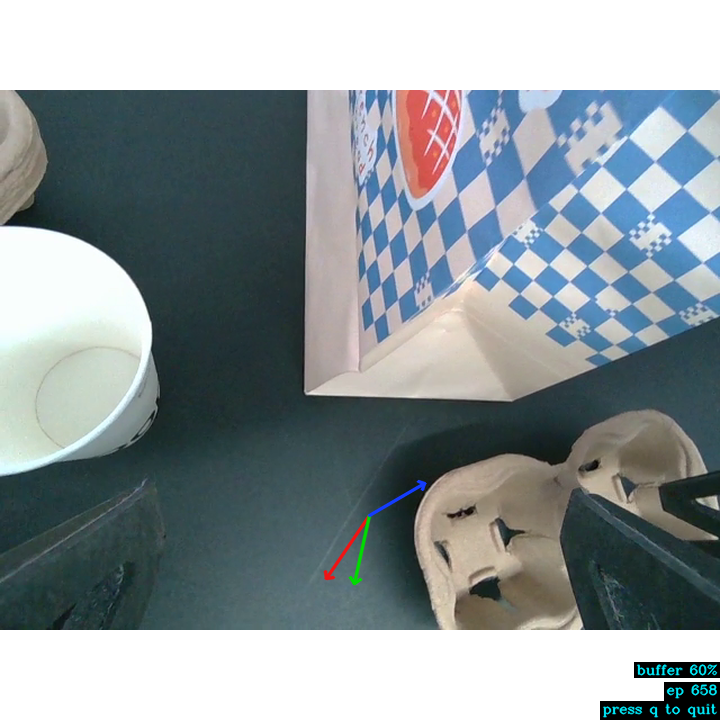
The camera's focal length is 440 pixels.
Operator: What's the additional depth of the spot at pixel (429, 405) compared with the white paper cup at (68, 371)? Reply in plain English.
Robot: Roughly 6.1 centimeters.
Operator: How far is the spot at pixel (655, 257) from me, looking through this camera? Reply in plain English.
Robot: Looks like 15.5 centimeters.
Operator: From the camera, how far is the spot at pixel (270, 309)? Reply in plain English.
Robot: Its depth is about 29.0 centimeters.
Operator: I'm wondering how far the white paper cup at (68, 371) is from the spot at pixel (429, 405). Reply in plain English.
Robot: My estimate is 21.8 centimeters.
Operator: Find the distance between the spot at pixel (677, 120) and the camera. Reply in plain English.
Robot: 13.0 centimeters, roughly.
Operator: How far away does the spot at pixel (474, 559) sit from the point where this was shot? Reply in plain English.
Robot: Roughly 28.0 centimeters.
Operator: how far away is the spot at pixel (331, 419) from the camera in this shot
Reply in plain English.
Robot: Estimated at 28.2 centimeters.
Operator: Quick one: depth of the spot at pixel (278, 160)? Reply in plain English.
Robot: Estimated at 32.2 centimeters.
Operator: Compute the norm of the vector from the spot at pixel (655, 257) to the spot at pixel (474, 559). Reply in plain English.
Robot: They're about 20.8 centimeters apart.
